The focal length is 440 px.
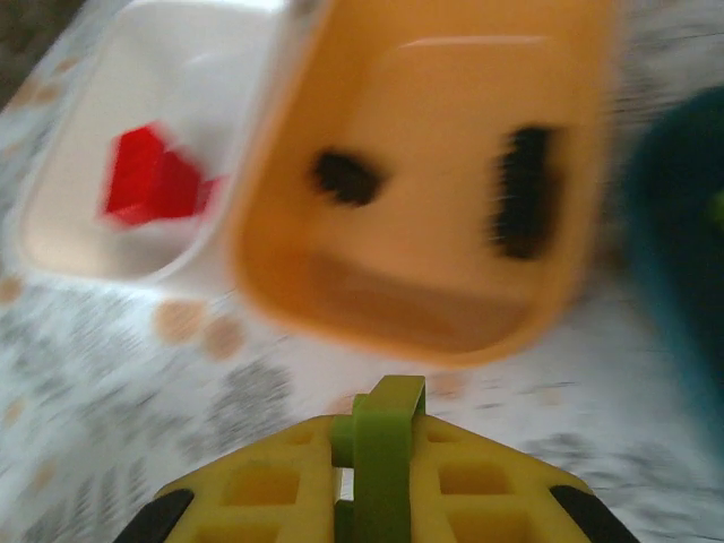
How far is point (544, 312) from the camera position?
164 mm

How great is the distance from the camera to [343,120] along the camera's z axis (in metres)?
0.294

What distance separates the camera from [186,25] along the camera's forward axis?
14.03 inches

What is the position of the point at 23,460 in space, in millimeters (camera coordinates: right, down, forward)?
(-227, 126, 289)

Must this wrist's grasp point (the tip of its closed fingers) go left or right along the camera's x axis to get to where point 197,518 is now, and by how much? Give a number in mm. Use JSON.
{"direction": "left", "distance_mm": 23}

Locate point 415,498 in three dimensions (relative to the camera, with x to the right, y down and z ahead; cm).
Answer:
(0.7, 3.1, 6.1)

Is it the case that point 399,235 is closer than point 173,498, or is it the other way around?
point 173,498

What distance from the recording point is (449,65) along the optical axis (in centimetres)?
30.0

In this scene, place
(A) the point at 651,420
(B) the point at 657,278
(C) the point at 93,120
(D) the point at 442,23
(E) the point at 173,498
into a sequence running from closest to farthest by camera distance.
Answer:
(E) the point at 173,498 → (B) the point at 657,278 → (A) the point at 651,420 → (D) the point at 442,23 → (C) the point at 93,120

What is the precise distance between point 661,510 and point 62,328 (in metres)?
0.380

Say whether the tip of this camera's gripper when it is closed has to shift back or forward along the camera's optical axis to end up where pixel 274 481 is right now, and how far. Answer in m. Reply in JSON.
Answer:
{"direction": "back", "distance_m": 0.021}

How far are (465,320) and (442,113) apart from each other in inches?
5.48

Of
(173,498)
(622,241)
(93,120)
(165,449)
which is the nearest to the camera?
(173,498)

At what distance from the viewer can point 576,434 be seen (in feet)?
0.669

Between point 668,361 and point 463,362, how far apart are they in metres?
0.110

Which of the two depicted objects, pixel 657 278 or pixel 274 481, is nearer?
pixel 274 481

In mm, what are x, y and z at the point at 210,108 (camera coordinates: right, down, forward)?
(-126, -133, 359)

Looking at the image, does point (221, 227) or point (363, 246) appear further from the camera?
point (363, 246)

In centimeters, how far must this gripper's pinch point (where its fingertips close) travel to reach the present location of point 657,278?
12.7

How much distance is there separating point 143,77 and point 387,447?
39.4cm

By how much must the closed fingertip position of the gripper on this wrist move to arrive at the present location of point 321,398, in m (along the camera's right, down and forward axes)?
(-0.025, 0.035, 0.153)

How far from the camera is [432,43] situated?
308mm

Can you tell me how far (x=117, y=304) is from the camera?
316mm

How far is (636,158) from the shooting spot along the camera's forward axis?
0.576 feet

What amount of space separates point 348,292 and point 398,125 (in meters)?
0.119

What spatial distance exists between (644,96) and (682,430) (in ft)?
0.608

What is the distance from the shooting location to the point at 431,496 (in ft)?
0.200
